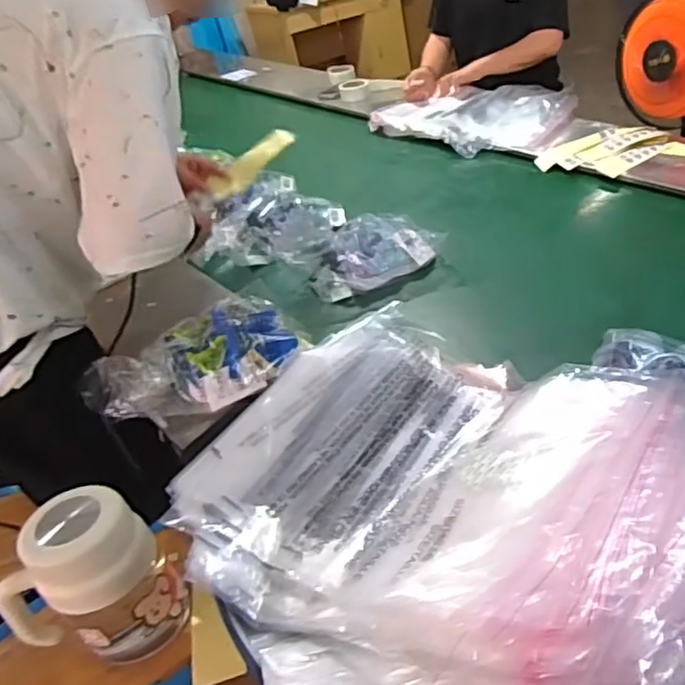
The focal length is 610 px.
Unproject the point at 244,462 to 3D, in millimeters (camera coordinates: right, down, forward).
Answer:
(-81, 112, 597)

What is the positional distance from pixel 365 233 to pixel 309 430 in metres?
0.554

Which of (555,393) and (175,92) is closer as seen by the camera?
(555,393)

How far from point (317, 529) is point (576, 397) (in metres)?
0.264

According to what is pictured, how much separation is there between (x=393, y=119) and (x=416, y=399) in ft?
3.914

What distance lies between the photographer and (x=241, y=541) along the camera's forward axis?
0.551 meters

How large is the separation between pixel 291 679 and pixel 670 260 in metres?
0.895

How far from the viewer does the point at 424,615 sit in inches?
16.25

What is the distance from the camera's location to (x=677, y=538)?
1.209 ft

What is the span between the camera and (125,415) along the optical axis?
878mm

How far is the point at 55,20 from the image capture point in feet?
2.249

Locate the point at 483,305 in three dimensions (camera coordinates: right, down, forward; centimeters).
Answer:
(24.2, -6.2, 98.1)

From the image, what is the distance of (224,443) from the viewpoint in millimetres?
607

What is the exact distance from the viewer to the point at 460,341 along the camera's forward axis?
0.880 m

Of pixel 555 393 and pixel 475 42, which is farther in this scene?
pixel 475 42

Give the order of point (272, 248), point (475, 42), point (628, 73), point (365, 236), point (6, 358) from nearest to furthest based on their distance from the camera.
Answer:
point (6, 358) < point (365, 236) < point (272, 248) < point (628, 73) < point (475, 42)

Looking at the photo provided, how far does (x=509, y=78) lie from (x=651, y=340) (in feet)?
3.705

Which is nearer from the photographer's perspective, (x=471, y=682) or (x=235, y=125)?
(x=471, y=682)

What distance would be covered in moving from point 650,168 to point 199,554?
112.8cm

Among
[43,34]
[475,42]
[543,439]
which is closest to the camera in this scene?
[543,439]

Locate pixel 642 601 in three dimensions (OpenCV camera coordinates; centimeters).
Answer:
(18.4, 15.9, 33.7)

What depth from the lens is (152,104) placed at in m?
0.716

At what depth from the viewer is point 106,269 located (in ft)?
2.450
